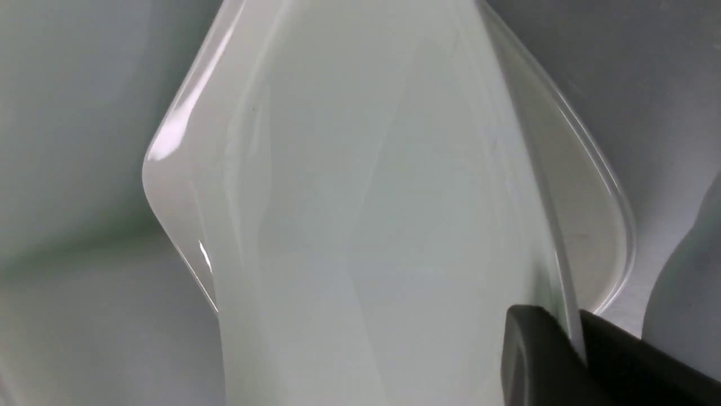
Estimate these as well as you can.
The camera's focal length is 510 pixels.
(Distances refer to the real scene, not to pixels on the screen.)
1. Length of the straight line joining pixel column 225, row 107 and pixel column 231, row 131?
Approx. 0.013 metres.
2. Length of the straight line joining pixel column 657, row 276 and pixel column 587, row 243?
Approx. 0.029 metres.
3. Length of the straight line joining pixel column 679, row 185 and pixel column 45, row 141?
Approx. 0.321 metres.
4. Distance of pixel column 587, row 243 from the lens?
Approx. 0.213 metres.
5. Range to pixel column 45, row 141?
Approx. 0.295 metres.
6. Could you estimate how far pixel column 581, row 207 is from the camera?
Approx. 0.212 metres.
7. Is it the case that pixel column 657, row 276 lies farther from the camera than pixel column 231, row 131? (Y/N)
N.
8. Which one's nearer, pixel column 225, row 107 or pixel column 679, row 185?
Pixel column 679, row 185.
